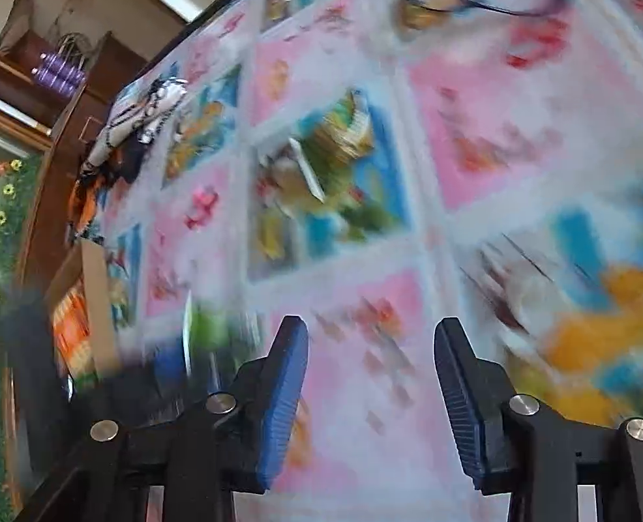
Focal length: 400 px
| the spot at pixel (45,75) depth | 118.0 cm |
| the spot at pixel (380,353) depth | 21.3 cm |
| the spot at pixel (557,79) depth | 18.1 cm |
